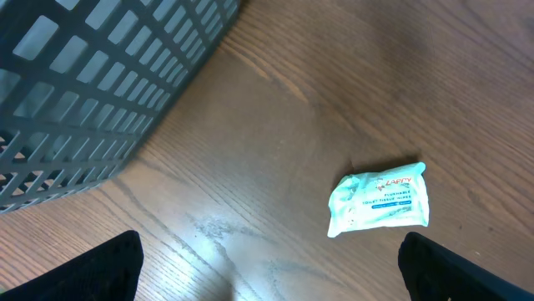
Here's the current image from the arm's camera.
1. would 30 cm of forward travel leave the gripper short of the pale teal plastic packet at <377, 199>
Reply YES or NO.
NO
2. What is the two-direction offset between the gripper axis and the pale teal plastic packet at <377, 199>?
right by 13.6 cm / down by 13.0 cm
